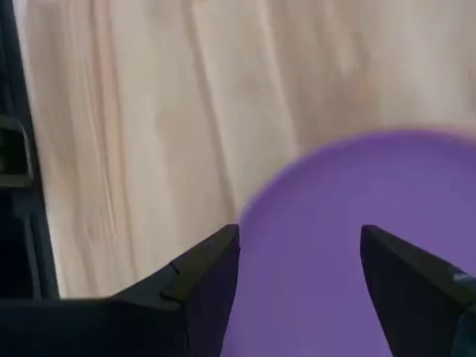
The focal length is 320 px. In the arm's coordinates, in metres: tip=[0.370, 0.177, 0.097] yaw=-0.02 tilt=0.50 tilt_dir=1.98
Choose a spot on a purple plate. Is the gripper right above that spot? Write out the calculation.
Purple plate: pixel (420, 182)
Spot straight below the gripper: (322, 223)
Offset right in the image: about 0.061 m
Offset up in the image: about 0.025 m
Image right, in the arm's axes = (cos(yaw), sin(yaw)) = (cos(-0.02), sin(-0.02)) = (1.000, -0.020)
Image up, in the arm's axes = (-sin(yaw), cos(yaw)) = (0.020, 1.000)
Move = offset right * image right + offset up * image up = 0.061 * (1.000, -0.020) + 0.025 * (0.020, 1.000) = (0.061, 0.024) m
Target = tip + move = (0.370, 0.177) + (0.061, 0.024) = (0.431, 0.201) m
Distance to move = sqrt(0.061^2 + 0.024^2) = 0.066 m
Lined up (within 0.02 m)? 0.066 >= 0.02, so no
